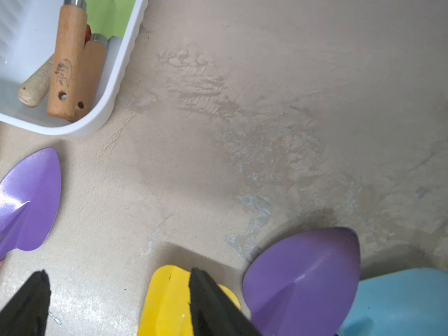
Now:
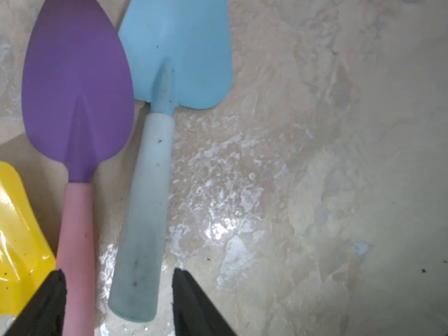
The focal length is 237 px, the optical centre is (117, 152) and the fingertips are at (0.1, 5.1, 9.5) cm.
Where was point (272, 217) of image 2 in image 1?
out of view
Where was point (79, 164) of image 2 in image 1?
[266, 329]
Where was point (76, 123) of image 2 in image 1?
[280, 299]
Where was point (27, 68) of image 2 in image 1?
[278, 246]
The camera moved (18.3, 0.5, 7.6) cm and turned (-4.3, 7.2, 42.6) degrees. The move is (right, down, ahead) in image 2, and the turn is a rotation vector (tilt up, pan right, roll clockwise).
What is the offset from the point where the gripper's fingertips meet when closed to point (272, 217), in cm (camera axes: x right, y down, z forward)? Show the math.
Same point in image 1: out of view, so can't triangulate
Depth ≈ 14.6 cm
Right of the camera ≈ 9.6 cm
Down from the camera ≈ 3.8 cm
From the fingertips = (right, down, depth) - fingertips = (9.6, 3.8, 14.6) - (0.1, 5.1, 9.5) = (9.5, -1.3, 5.1) cm
Between the fingers? no
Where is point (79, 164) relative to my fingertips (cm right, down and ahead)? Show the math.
Same point in image 1: (266, 329)
Lens distortion: small
Corrected for the turn = (266, 329) rotated by (4.3, -7.2, -42.6) degrees = (289, 173)
Parallax in x = 289 - 79 = 210 px
Pixels from centre = 289 - 117 = 172 px
Depth = (focal length * move right - pixels from centre * move ahead) / parallax = (237 * 18.3 - 172 * 7.6) / 210 = (4337.1 - 1307.2) / 210 = 3029.9 / 210 = 14.4 cm
Right of the camera = (x - centre x) * depth / focal length = (79 - 117) * 14.4 / 237 = -2.3 cm
Down from the camera = (y - centre y) * depth / focal length = (164 - 152) * 14.4 / 237 = 0.7 cm
From the fingertips = (right, down, depth) - fingertips = (-2.3, 0.7, 14.4) - (0.1, 5.1, 9.5) = (-2.4, -4.4, 4.9) cm
Between the fingers? no
